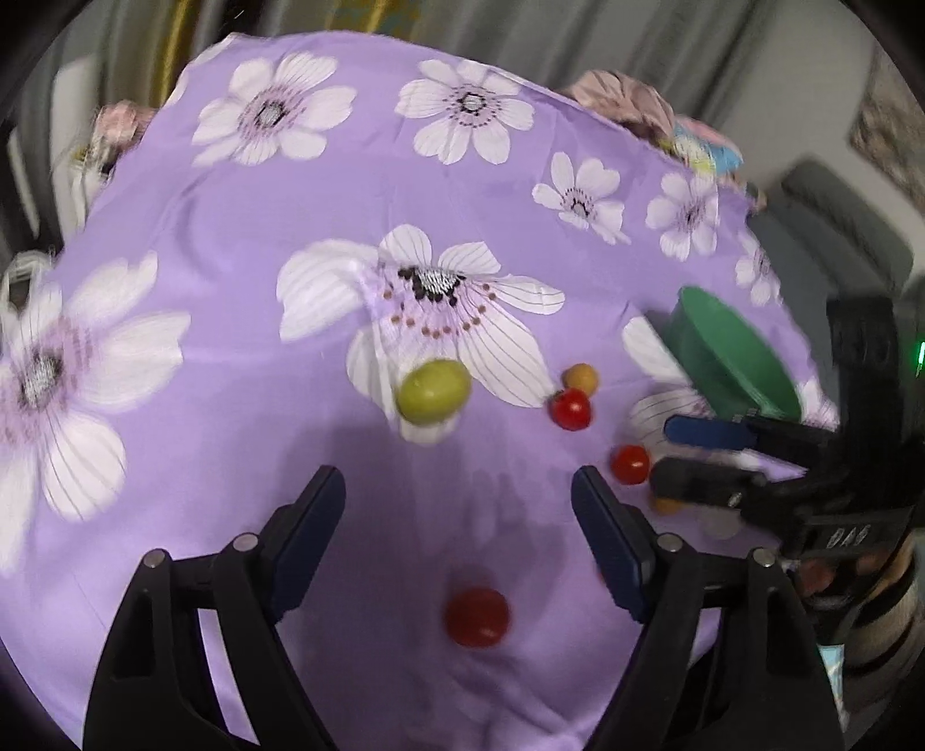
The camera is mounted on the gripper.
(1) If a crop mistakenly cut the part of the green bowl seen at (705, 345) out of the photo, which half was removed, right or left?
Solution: right
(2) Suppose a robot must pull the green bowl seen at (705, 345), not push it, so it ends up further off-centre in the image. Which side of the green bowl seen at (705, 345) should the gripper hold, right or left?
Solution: right
